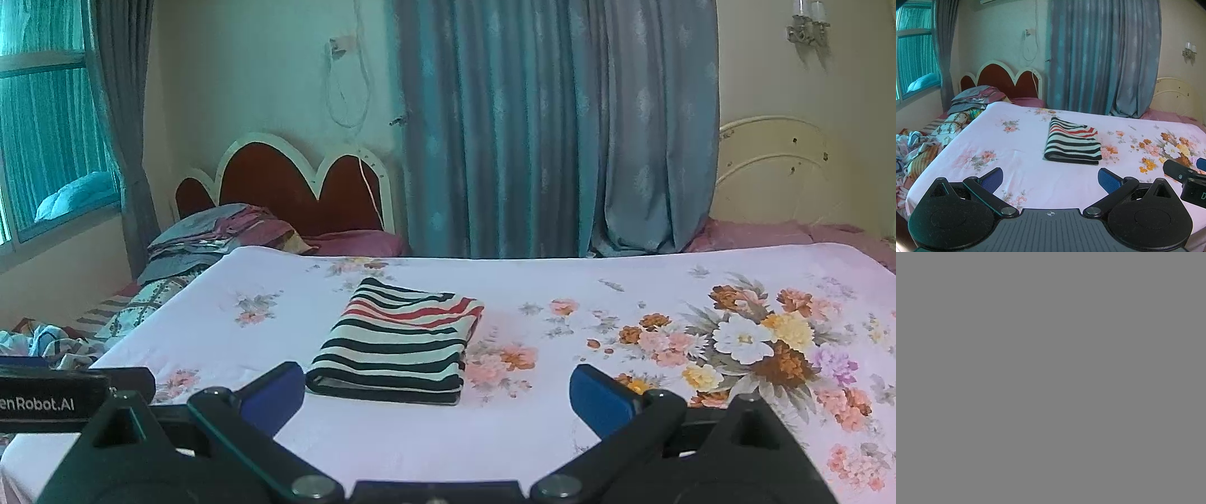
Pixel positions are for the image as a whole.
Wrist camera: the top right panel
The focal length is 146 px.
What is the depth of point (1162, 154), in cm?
62.8
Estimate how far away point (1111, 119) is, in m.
0.978
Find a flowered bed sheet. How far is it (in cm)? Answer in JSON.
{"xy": [1031, 174], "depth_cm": 56.6}
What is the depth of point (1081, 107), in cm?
191.3
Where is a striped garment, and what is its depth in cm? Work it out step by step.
Position in the image: (1073, 144)
Edge pixels: (1047, 138), (1101, 148)
Size in the image = √((1101 - 1047)² + (148 - 138)²) = 55 px
True size ≈ 25.7 cm
Depth = focal length · true size / size in the image = 146 · 25.7 / 55 = 68.2 cm
